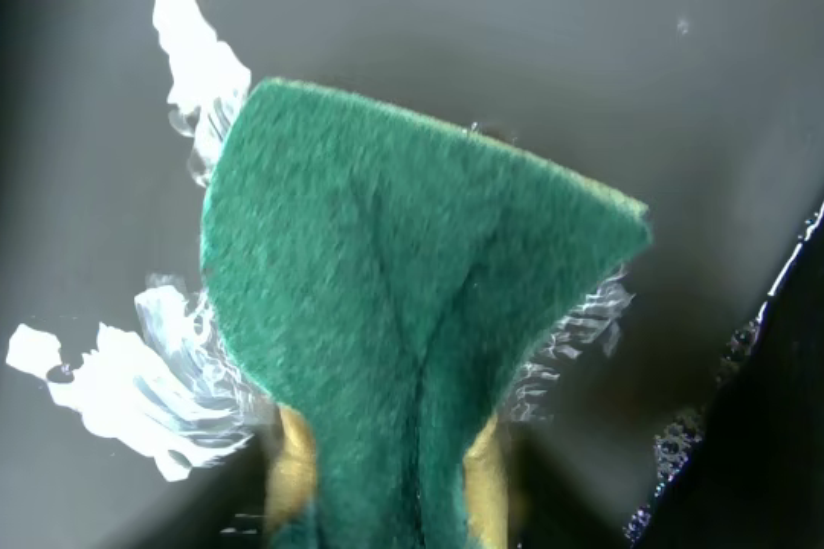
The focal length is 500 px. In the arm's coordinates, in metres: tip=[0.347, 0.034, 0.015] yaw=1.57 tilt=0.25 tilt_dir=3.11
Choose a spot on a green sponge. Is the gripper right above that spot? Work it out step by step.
Green sponge: pixel (408, 244)
Spot straight below the gripper: (384, 450)
Gap right in the picture: about 0.004 m
Gap up in the picture: about 0.041 m
Picture right, in the arm's axes = (cos(yaw), sin(yaw)) = (cos(1.57), sin(1.57)) = (0.001, 1.000)
Picture up, in the arm's axes = (-sin(yaw), cos(yaw)) = (-1.000, 0.001)
Move = gap right * picture right + gap up * picture up = 0.004 * (0.001, 1.000) + 0.041 * (-1.000, 0.001) = (-0.041, 0.004) m
Goal = tip + move = (0.347, 0.034) + (-0.041, 0.004) = (0.306, 0.038) m
Length of the move = sqrt((-0.041)^2 + 0.004^2) = 0.041 m
Lined up (within 0.02 m)? 0.041 >= 0.02, so no
